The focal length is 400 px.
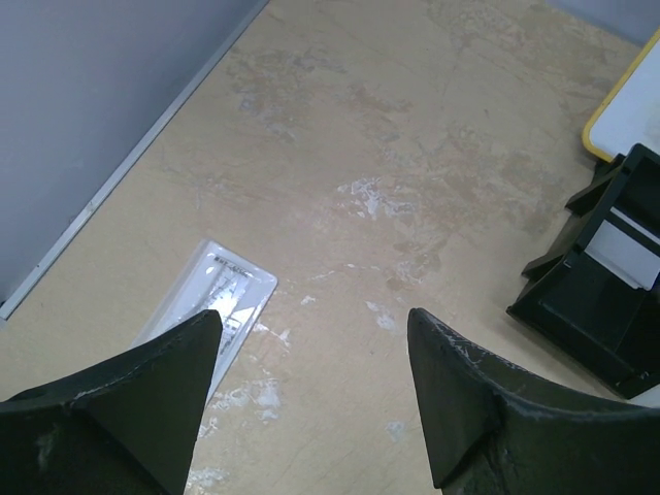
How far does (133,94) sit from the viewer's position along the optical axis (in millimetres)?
400

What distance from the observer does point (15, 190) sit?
33.8 centimetres

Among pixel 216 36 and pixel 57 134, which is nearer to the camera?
pixel 57 134

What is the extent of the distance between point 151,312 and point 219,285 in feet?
0.208

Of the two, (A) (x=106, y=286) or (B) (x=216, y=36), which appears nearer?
(A) (x=106, y=286)

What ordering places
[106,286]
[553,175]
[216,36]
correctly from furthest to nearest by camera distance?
[216,36] > [553,175] > [106,286]

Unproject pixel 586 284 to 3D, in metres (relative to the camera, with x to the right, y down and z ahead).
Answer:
(0.241, 0.032, 0.382)

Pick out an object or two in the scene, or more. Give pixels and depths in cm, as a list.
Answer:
- white card (211, 299): 35.7 cm

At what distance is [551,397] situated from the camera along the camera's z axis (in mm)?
67

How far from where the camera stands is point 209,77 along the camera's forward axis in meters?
0.429

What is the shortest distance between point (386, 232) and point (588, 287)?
0.658ft

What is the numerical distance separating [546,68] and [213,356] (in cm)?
49.8

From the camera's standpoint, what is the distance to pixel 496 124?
43.4 centimetres

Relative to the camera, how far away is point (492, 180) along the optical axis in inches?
16.29

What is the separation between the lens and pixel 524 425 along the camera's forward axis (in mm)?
61

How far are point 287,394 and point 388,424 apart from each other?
0.090 meters

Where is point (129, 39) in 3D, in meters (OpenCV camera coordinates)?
(-0.188, -0.193, 0.363)

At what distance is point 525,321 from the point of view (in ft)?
1.119
